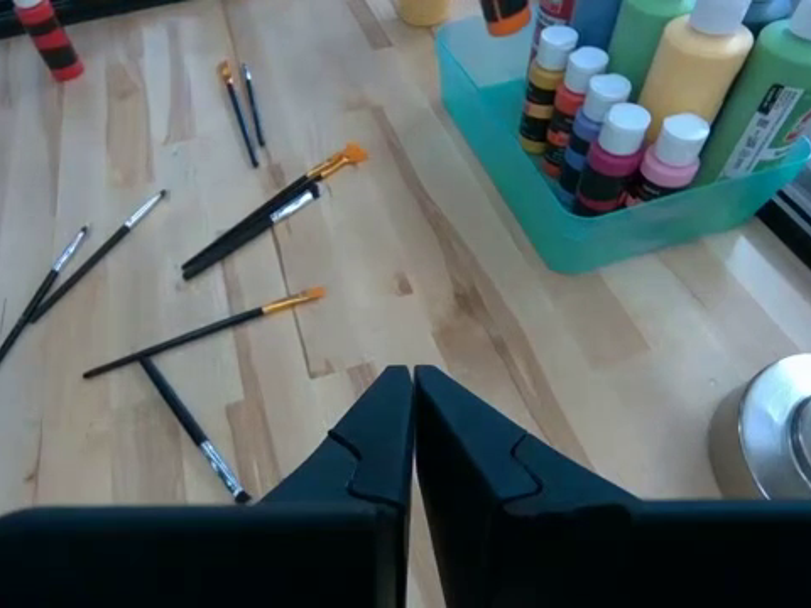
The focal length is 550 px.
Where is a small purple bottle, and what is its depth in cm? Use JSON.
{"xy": [607, 86], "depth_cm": 35.9}
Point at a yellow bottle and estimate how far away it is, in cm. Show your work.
Position in the image: (705, 43)
Edge pixels: (658, 50), (729, 85)
Size in the image = sqrt((729 - 658)^2 + (85 - 50)^2) = 79 px
Real size ≈ 4.7 cm
Depth = focal length * real size / size in the image = 550 * 4.7 / 79 = 32.7 cm
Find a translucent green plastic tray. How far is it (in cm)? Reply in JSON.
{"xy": [582, 244], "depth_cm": 36.2}
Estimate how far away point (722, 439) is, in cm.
30.5
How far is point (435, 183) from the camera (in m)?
0.458
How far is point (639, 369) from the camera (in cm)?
34.7
